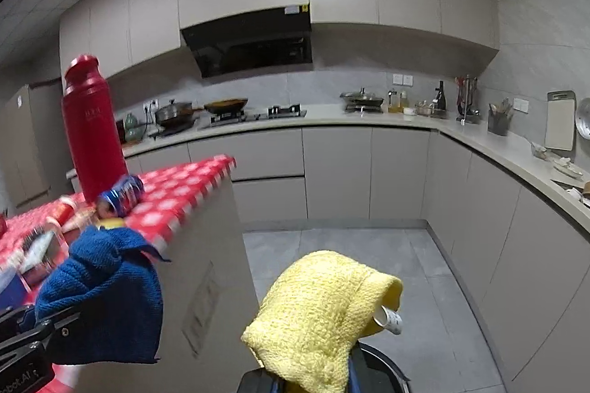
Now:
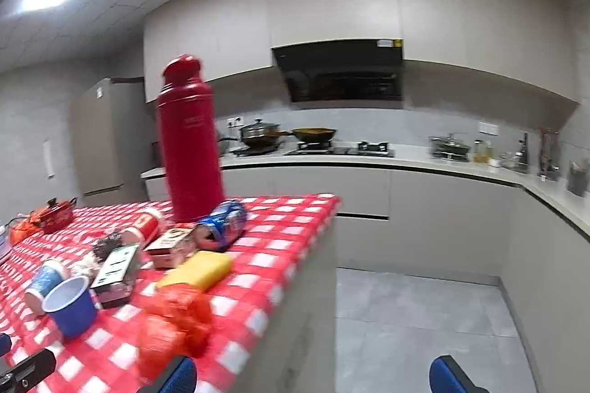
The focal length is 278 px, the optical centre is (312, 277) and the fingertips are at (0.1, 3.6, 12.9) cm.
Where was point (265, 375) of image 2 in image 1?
[166, 323]
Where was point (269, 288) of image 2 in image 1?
[153, 241]
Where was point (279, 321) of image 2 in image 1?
[169, 271]
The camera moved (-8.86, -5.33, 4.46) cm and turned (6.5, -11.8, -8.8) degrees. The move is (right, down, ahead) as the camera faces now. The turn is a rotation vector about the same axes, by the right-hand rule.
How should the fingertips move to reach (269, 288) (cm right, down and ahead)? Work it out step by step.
In image 1: (153, 241)
Lens distortion: too large to triangulate
Depth by eye ≈ 34.2 cm
Right of the camera = (x - centre x) * depth / focal length = (269 - 312) * 34.2 / 278 = -5.3 cm
Down from the camera = (y - centre y) * depth / focal length = (288 - 277) * 34.2 / 278 = 1.4 cm
From the fingertips = (right, down, depth) - fingertips = (-5.3, 1.4, 34.2) - (0.1, 3.6, 12.9) = (-5.4, -2.2, 21.3) cm
Is that point where the fingertips would close? no
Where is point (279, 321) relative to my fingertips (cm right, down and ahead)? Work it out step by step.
In image 1: (169, 271)
Lens distortion: too large to triangulate
Depth by eye ≈ 37.7 cm
Right of the camera = (x - centre x) * depth / focal length = (279 - 312) * 37.7 / 278 = -4.5 cm
Down from the camera = (y - centre y) * depth / focal length = (321 - 277) * 37.7 / 278 = 6.0 cm
From the fingertips = (right, down, depth) - fingertips = (-4.5, 6.0, 37.7) - (0.1, 3.6, 12.9) = (-4.6, 2.4, 24.8) cm
Is that point where the fingertips would close? no
